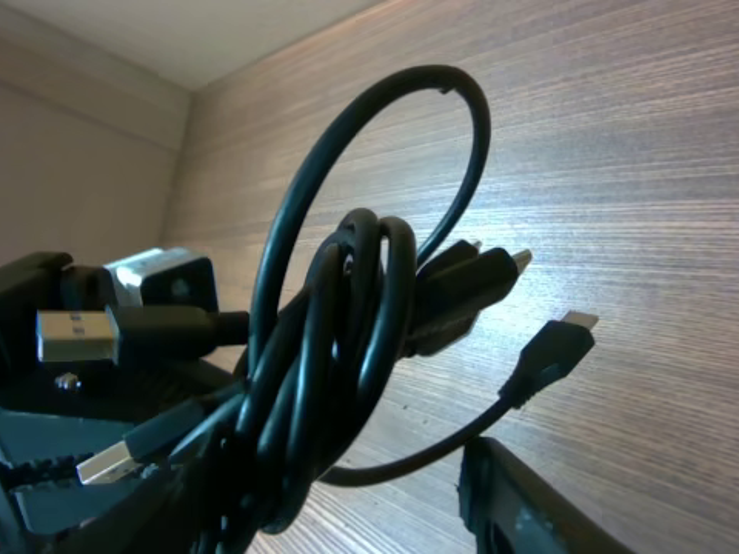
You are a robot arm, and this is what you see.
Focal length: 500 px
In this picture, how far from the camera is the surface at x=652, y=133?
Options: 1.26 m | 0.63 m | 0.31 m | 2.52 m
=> 0.31 m
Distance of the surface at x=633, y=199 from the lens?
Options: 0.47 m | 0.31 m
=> 0.31 m
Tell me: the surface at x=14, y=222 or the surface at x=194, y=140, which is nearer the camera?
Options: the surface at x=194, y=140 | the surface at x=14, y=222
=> the surface at x=14, y=222
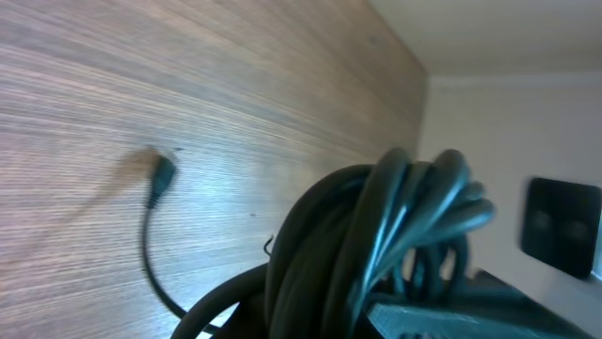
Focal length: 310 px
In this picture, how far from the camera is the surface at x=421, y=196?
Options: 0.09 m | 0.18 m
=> 0.09 m
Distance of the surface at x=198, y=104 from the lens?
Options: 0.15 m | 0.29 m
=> 0.29 m
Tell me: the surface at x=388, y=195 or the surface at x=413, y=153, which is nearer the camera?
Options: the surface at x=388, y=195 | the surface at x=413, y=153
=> the surface at x=388, y=195
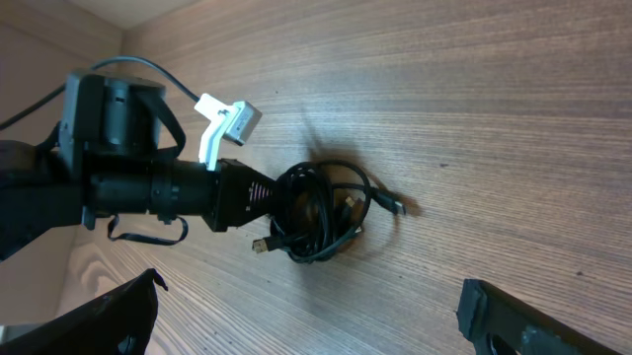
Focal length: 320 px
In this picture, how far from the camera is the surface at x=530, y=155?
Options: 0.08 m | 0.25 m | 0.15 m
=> 0.25 m
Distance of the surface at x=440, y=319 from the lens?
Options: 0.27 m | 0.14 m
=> 0.27 m
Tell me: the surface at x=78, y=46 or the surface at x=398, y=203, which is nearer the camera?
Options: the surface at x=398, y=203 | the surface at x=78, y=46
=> the surface at x=398, y=203
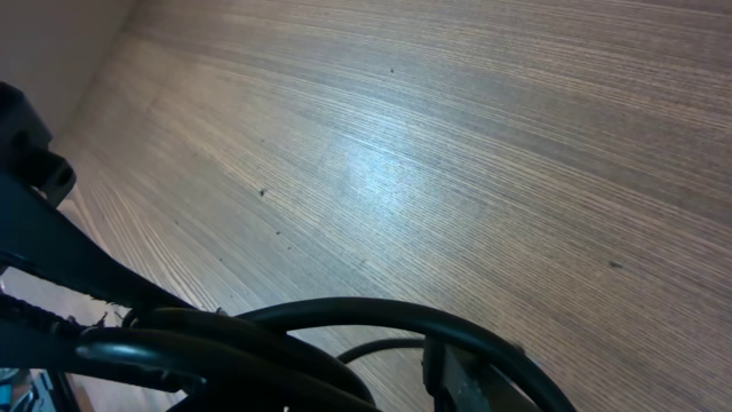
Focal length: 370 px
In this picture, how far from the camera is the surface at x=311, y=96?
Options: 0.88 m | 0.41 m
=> 0.41 m
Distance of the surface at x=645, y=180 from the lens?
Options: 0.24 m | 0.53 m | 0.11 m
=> 0.24 m
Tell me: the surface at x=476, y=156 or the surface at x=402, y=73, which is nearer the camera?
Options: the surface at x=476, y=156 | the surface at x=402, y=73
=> the surface at x=476, y=156
